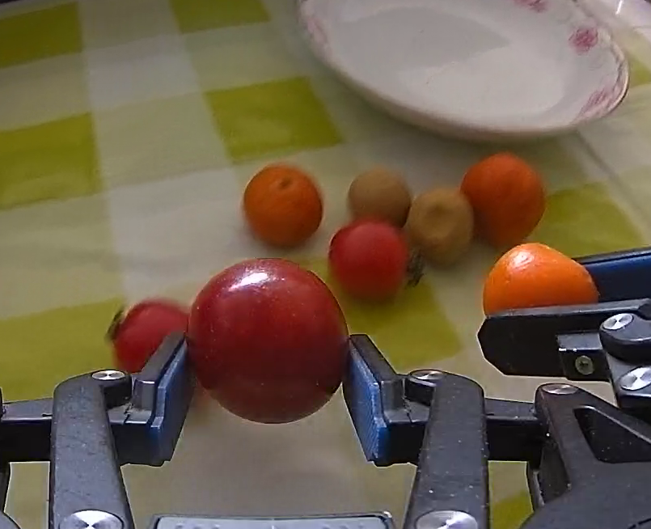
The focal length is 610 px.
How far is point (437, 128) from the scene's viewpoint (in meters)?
0.26

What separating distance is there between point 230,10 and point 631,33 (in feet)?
0.92

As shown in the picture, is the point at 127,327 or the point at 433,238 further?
the point at 433,238

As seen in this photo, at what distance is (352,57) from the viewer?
11.90 inches

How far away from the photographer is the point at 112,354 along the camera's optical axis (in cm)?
18.3

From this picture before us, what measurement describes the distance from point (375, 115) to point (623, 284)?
0.17 m

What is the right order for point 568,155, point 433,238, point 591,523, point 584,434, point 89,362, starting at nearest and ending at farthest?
point 591,523, point 584,434, point 89,362, point 433,238, point 568,155

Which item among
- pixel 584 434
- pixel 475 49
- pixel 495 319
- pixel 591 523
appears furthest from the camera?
pixel 475 49

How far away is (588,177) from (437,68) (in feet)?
0.33

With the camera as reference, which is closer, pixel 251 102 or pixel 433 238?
pixel 433 238

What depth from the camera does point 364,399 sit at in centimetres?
11.8

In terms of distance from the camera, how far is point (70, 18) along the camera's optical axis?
1.068 ft

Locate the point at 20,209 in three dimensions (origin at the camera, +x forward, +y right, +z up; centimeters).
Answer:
(23.5, -13.0, 2.2)

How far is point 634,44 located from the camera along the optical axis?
0.36 meters

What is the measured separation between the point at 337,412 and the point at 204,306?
8.2 cm

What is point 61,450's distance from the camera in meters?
0.08

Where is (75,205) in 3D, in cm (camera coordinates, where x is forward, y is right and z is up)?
(24.0, -10.6, 2.4)

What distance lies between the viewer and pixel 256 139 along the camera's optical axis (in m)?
0.28

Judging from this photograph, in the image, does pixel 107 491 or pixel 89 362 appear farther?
pixel 89 362

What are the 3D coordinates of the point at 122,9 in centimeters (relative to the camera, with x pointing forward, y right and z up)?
(33.4, -12.4, 15.6)

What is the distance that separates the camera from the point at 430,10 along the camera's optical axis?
0.35 m

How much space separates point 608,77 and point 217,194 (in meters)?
0.21

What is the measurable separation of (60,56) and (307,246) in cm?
18.8
